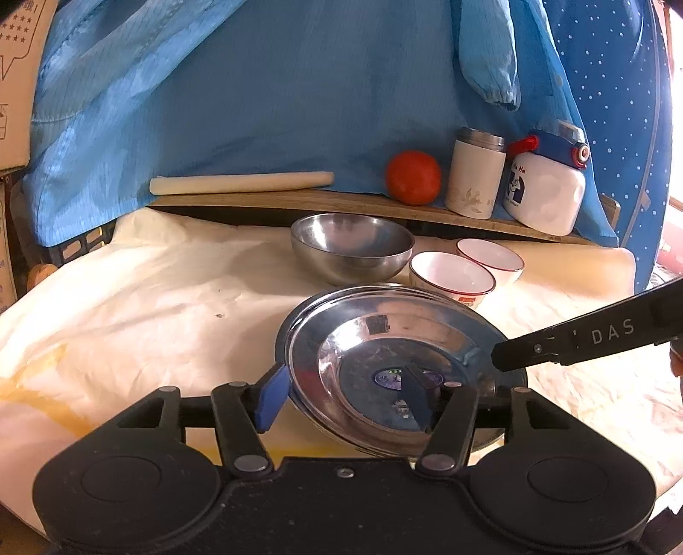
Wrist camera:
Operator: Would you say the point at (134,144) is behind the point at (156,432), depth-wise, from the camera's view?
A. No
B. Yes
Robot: B
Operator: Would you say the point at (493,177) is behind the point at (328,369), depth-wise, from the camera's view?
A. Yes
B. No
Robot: A
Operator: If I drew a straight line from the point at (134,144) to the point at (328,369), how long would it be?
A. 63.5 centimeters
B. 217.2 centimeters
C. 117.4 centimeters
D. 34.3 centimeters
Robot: D
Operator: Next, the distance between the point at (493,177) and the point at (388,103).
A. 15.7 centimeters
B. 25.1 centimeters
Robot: A
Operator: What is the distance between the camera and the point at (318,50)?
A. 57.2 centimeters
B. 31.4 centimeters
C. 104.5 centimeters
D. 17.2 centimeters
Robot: B
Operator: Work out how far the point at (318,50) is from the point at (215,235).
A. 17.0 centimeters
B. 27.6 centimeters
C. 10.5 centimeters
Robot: B
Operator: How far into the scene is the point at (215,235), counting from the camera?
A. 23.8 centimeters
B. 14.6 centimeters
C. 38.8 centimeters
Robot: C
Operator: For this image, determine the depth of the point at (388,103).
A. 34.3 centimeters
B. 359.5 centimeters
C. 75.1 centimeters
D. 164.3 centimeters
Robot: A
